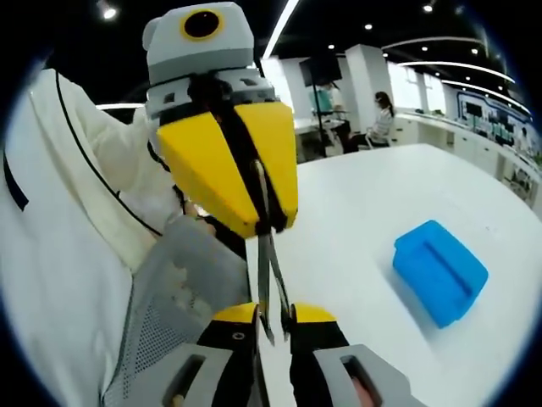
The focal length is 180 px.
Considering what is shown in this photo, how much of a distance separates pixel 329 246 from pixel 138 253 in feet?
1.060

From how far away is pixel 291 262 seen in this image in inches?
12.69

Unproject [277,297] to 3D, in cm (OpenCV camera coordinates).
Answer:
(0.8, 12.5, 26.7)

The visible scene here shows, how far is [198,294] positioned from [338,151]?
243.2 centimetres

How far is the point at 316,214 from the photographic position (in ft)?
1.386

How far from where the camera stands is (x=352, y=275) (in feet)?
0.861

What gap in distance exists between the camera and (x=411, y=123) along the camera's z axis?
205.8 centimetres

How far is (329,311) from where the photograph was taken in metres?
0.224

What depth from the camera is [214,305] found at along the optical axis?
235mm

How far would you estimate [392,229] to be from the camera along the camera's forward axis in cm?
31.6

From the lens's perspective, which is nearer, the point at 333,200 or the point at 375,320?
the point at 375,320

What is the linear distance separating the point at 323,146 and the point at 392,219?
1.883 metres

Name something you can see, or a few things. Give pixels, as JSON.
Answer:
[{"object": "blue container", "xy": [421, 286]}, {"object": "tweezers", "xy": [268, 255]}]

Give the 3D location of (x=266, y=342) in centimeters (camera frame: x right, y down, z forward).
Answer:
(-0.9, 17.1, 20.7)

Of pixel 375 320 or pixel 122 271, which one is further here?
pixel 375 320

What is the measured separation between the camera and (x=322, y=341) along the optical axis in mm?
62

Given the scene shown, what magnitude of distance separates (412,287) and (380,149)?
2.566 feet

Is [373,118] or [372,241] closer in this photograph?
[372,241]
